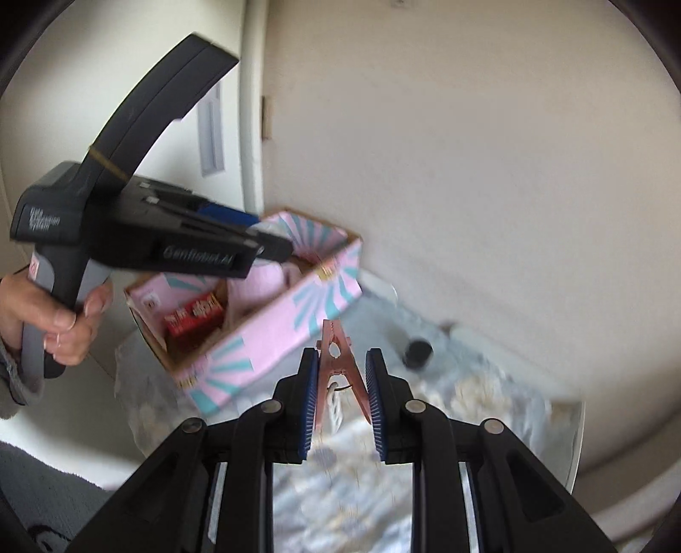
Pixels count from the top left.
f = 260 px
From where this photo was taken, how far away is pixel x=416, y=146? Roughly 0.274 metres
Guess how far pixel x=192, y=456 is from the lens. Roughly 0.048 metres
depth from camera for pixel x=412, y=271 Roughly 0.371 metres
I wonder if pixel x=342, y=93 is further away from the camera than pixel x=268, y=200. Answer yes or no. No
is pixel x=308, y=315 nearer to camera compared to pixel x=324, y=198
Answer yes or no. Yes
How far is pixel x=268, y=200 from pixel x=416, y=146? Roughly 0.321 metres
